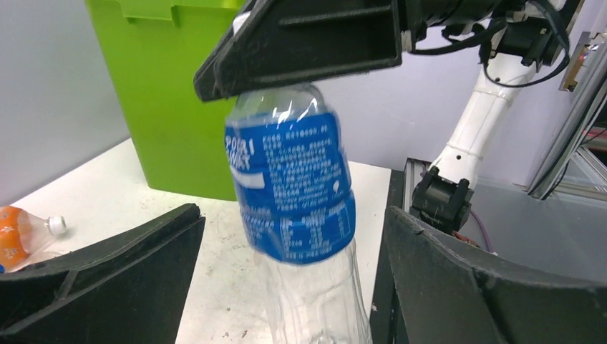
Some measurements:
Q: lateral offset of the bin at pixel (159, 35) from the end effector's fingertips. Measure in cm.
21.3 cm to the left

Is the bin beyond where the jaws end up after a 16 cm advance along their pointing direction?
yes

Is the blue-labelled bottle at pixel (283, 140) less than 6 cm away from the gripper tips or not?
yes

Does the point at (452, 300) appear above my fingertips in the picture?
no

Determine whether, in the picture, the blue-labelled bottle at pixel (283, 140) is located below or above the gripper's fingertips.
above

